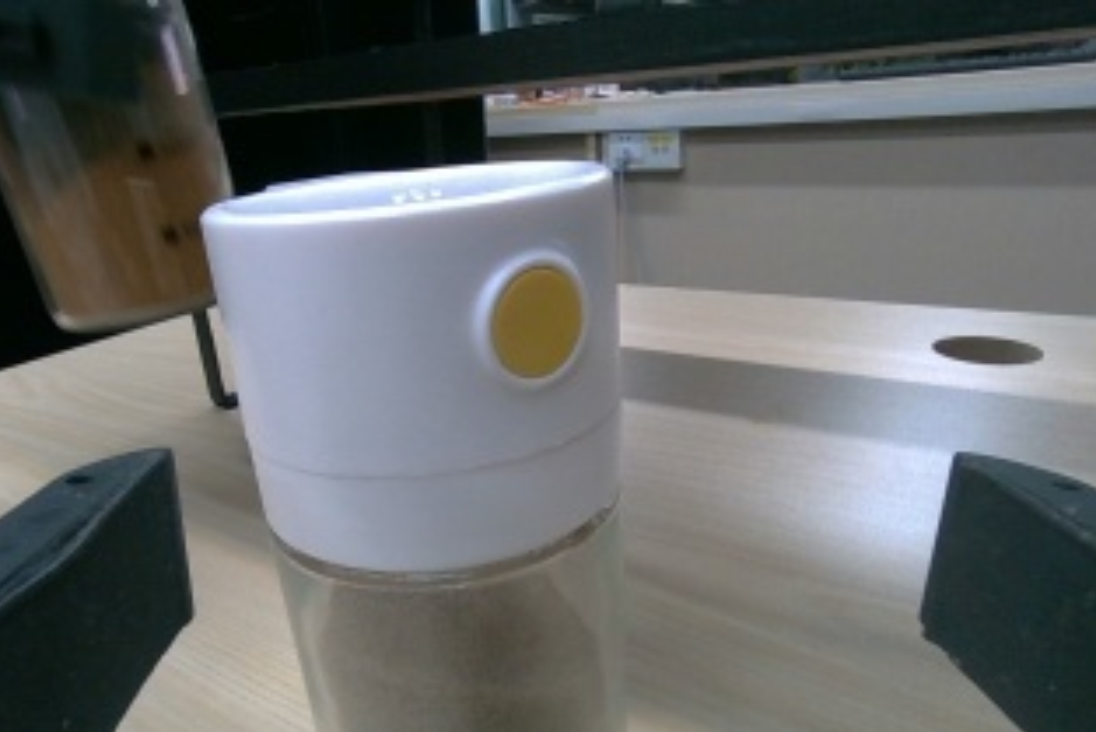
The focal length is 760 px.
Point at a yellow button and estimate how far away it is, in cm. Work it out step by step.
Position in the image: (537, 320)
Edge pixels: (537, 267), (537, 376)
Size in pixels = 376 - 267 = 109 px
Real size: about 1.3 cm
Distance = focal length * real size / size in pixels = 760 * 1.3 / 109 = 9.1 cm
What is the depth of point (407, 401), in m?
0.090
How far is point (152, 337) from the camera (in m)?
0.574
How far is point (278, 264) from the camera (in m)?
0.086
